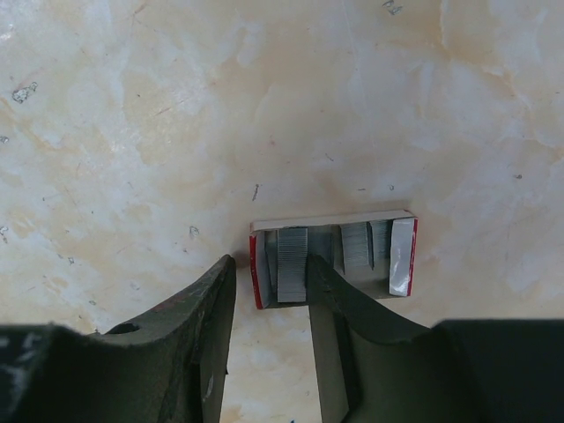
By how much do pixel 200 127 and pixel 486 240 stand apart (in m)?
0.133

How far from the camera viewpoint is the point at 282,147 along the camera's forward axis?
0.442 ft

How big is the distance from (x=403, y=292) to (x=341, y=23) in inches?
4.39

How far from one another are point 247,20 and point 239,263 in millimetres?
95

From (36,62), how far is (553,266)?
9.12 inches

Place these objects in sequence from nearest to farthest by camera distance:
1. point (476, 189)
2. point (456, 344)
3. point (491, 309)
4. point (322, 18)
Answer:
1. point (456, 344)
2. point (322, 18)
3. point (476, 189)
4. point (491, 309)

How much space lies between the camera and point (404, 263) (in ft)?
0.491

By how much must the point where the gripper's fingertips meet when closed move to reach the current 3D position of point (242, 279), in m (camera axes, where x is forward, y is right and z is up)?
(0.006, -0.014, -0.009)

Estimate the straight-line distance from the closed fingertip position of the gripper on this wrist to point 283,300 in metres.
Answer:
0.018

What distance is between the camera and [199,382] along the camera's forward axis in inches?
2.99

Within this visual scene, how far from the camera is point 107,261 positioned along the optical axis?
148mm

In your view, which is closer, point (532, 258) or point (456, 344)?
point (456, 344)

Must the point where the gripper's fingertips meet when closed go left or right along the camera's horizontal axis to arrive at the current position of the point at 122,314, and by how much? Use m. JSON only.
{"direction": "left", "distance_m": 0.069}

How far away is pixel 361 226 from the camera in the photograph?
14.5 cm

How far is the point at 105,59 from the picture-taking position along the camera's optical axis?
0.121 m

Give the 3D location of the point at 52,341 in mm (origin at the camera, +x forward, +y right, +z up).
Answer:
(32, -22, -12)

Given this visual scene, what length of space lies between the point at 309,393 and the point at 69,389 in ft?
0.555

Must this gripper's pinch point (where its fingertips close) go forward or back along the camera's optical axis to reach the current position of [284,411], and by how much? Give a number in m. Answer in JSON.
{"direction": "forward", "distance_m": 0.035}

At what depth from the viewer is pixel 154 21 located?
117mm

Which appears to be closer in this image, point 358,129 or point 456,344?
point 456,344

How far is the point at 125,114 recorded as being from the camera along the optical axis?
12.7 centimetres

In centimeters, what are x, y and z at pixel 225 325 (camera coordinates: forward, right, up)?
(11.5, -1.9, -3.7)

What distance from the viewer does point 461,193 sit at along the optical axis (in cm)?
14.6

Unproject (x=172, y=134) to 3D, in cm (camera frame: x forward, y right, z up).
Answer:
(13.1, -4.2, 3.0)

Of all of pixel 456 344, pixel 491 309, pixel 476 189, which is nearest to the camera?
pixel 456 344

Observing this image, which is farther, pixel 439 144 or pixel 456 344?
pixel 439 144

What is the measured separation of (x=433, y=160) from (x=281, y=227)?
6.7 cm
